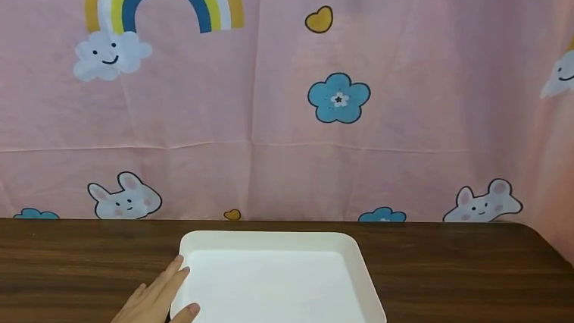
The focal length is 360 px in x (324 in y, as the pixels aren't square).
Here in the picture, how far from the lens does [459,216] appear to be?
0.703 meters

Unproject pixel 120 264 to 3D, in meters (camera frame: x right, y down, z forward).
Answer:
(-0.259, 0.177, 0.522)

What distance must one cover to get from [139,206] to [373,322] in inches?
16.39

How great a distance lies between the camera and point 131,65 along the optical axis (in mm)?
466

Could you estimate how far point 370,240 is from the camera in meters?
0.624

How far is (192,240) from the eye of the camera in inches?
20.63

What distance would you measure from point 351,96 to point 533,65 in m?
0.222

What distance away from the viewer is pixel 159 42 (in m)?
0.460

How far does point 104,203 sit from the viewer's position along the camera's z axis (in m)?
0.583

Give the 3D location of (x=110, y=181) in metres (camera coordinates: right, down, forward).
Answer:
(-0.289, 0.035, 0.562)

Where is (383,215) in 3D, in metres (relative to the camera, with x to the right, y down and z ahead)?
(0.170, 0.109, 0.680)

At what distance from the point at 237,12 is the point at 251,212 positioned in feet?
1.149

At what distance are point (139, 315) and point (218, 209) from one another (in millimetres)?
269

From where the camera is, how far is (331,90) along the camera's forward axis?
0.539 metres

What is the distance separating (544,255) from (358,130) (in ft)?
1.310

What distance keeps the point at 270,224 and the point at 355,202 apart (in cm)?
15.4

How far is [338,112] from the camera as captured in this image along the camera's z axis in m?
0.556

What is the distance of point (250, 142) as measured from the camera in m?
0.558
